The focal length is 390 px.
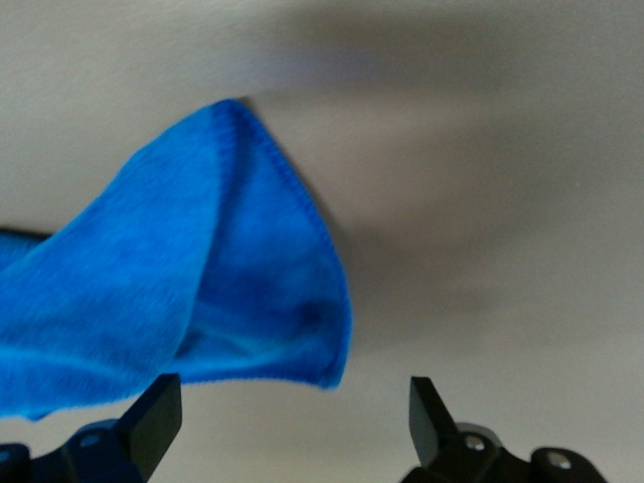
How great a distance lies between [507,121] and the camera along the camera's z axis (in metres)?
0.126

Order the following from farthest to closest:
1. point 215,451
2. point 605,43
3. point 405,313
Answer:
point 215,451, point 405,313, point 605,43

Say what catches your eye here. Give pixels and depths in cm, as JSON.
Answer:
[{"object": "towel", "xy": [182, 292], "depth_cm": 14.2}]

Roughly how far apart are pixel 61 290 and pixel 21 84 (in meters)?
0.073

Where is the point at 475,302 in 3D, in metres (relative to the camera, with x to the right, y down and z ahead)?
(0.063, 0.025, 0.162)

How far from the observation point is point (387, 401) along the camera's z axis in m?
0.197

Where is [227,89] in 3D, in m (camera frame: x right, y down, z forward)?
(-0.032, -0.051, 0.130)

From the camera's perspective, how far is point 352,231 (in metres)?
0.152

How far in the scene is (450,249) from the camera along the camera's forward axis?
0.151 metres

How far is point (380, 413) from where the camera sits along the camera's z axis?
202mm

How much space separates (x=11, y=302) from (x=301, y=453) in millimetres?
167

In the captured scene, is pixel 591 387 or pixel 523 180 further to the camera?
pixel 591 387

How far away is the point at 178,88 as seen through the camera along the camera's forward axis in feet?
0.429

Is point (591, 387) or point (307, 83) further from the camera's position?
point (591, 387)

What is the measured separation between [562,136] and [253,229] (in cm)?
11.1

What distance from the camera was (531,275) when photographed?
153 millimetres

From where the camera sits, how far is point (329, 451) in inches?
8.76

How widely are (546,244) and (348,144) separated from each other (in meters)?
0.084
